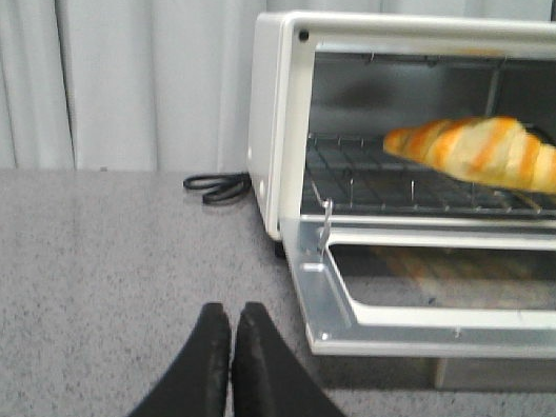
(1) What's the approach distance from the fingertips to the bread? In centimeters, please.
Solution: 29.4
(2) Lateral offset, tool tip to the bread? In centimeters, please. Positive means right.
Solution: 20.4
